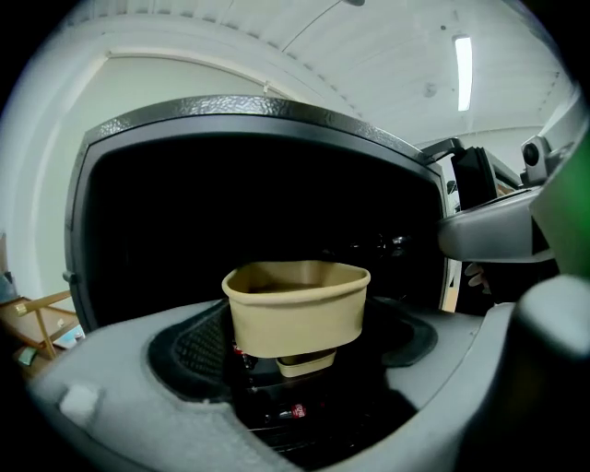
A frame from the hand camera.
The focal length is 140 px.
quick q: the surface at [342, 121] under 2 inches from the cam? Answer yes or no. no
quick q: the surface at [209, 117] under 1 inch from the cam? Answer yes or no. no
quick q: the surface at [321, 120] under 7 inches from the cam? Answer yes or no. yes
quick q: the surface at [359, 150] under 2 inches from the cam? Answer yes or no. no
